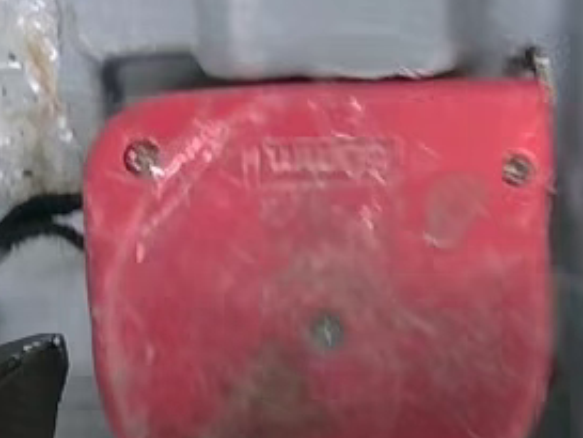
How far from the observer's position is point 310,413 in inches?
3.82

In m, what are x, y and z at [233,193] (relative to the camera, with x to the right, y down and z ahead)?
(-0.007, -0.003, 0.095)

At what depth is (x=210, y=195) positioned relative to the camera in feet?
0.312

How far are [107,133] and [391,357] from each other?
0.139 feet

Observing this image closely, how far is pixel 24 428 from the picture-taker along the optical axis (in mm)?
88

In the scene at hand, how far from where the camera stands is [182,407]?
0.093 m

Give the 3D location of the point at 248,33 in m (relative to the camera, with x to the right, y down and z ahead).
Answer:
(-0.006, -0.024, 0.112)

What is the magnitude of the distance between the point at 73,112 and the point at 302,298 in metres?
0.047

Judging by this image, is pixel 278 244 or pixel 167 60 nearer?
pixel 278 244

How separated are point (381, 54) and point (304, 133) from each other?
0.018 metres

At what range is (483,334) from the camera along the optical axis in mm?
102

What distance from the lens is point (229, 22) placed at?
113 mm

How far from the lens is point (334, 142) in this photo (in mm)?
101

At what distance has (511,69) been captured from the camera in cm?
12.1

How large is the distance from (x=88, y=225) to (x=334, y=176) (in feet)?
0.096

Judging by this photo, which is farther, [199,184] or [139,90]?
[139,90]

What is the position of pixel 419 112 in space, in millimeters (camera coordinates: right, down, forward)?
(15, -13, 102)

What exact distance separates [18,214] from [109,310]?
32mm

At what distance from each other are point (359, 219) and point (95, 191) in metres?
0.031

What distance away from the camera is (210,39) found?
115mm

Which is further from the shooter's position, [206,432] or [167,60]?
[167,60]
